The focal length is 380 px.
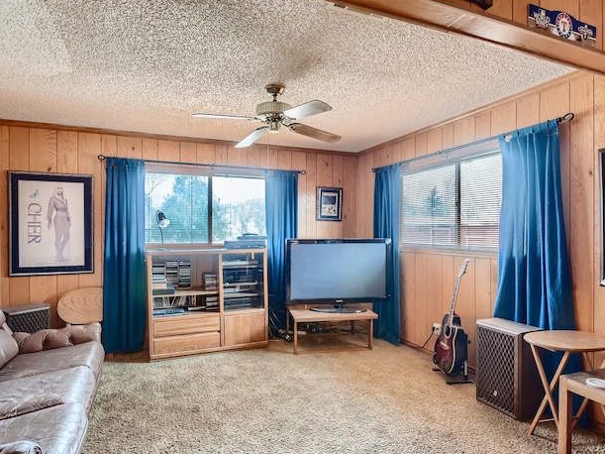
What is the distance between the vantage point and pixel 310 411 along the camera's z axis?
2776 mm

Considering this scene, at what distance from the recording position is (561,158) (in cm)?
275

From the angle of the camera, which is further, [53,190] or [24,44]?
[53,190]

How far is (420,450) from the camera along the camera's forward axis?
2.27 metres

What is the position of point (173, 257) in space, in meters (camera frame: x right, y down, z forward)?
(-1.45, 0.34, 4.30)

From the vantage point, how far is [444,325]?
352cm

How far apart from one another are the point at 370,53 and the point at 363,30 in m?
0.29

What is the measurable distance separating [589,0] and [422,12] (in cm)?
92

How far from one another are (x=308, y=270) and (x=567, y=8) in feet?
10.9

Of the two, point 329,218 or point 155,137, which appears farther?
point 329,218

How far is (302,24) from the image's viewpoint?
201 cm

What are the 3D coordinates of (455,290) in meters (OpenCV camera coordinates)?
(1.40, 0.58, 3.48)

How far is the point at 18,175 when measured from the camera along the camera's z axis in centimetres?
390

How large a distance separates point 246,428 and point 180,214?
2.76 m

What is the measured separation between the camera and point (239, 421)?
2636 mm

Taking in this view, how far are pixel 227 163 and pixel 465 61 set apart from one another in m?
3.05

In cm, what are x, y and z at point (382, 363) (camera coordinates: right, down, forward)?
(81, 137, 382)

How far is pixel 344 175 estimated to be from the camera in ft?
17.9

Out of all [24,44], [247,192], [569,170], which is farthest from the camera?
[247,192]

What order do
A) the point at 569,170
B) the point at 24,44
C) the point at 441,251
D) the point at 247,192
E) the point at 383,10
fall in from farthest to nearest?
1. the point at 247,192
2. the point at 441,251
3. the point at 569,170
4. the point at 24,44
5. the point at 383,10

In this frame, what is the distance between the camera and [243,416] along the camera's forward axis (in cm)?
271

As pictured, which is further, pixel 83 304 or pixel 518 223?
pixel 83 304

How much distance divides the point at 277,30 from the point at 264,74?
0.63 metres
